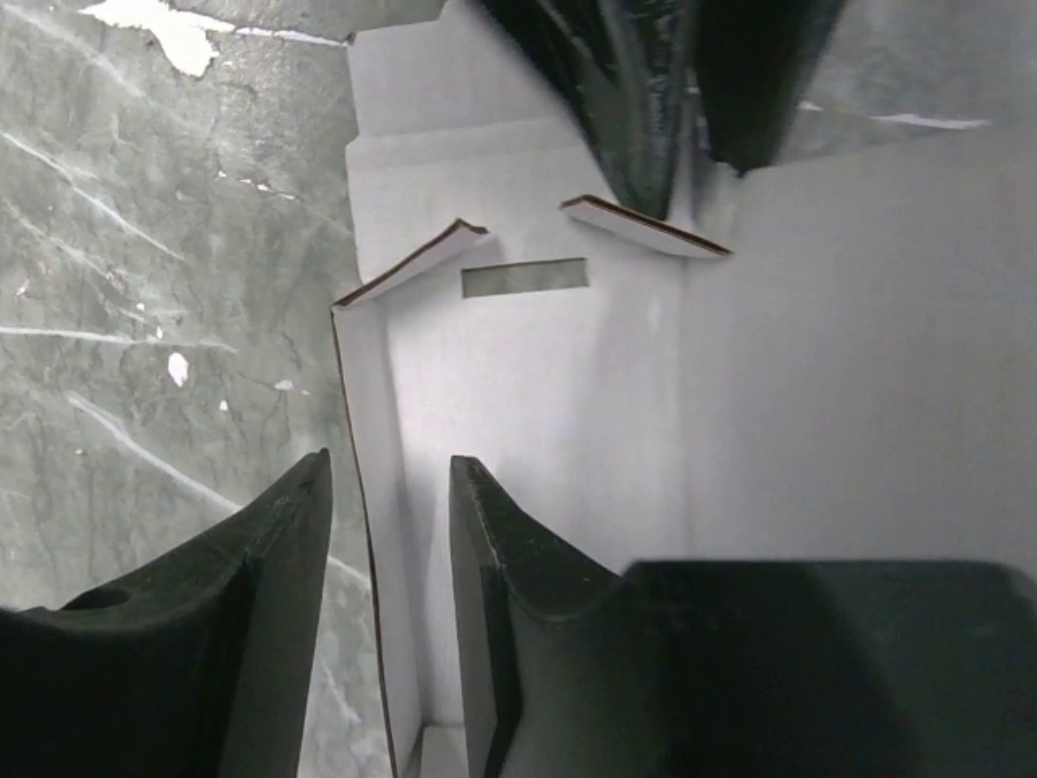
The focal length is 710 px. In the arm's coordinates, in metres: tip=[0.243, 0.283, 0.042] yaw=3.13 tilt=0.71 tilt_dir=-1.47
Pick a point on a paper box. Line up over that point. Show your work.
Paper box: pixel (807, 397)
Where the gripper would land: (408, 438)
Gap right in the image ≈ 0.097 m
Gap up in the image ≈ 0.012 m
Image right, in the arm's axes = (cos(yaw), sin(yaw)) = (cos(3.13), sin(3.13)) = (-1.000, 0.012)
Image up, in the arm's axes = (-sin(yaw), cos(yaw)) = (-0.012, -1.000)
Move = gap right · image right + gap up · image up = 0.097 · (-1.000, 0.012) + 0.012 · (-0.012, -1.000) = (-0.097, -0.011) m
New position = tip + move = (0.243, 0.283) + (-0.097, -0.011) = (0.146, 0.272) m
Length of the move = √((-0.097)² + (-0.011)²) = 0.098 m
Lined up to begin with (within 0.02 m)? 0.098 ≥ 0.02, so no
